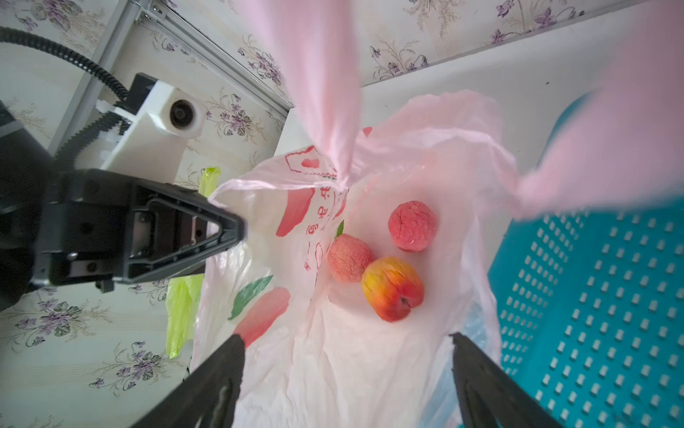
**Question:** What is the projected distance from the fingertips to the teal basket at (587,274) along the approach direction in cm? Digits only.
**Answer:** 11.1

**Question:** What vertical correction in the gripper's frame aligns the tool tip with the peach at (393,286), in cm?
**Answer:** down by 10.0

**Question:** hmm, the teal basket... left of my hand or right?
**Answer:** right

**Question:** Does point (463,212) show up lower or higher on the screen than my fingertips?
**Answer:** higher

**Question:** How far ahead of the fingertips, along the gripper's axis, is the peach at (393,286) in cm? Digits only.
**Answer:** 14.3

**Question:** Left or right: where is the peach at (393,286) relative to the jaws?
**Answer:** right

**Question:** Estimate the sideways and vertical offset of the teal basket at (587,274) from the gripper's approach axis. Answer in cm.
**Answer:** right by 22.0; down by 5.6

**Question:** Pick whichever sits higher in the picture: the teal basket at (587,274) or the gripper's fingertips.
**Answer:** the teal basket at (587,274)

